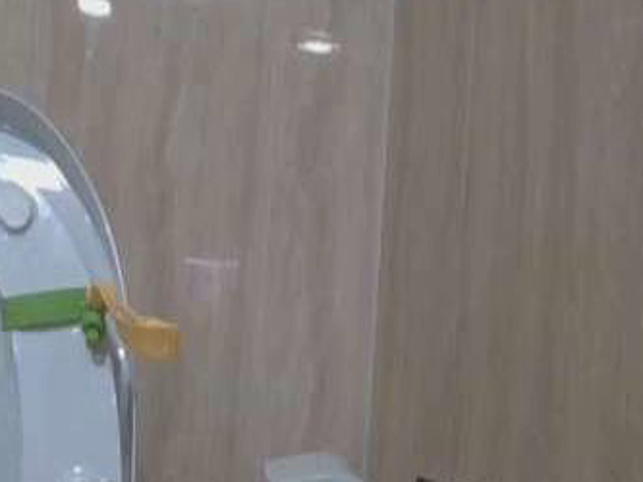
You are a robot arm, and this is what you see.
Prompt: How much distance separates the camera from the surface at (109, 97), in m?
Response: 0.81

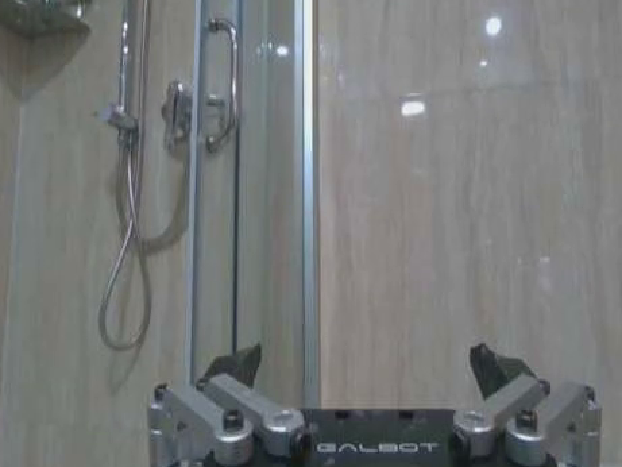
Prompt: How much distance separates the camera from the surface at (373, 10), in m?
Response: 1.08

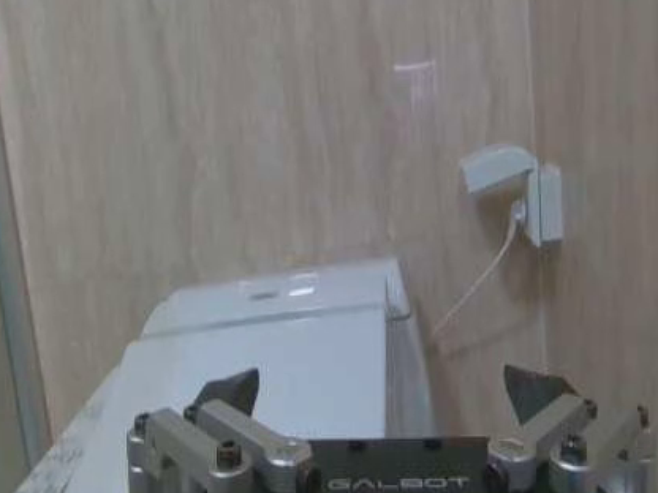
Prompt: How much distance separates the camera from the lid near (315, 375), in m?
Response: 0.64

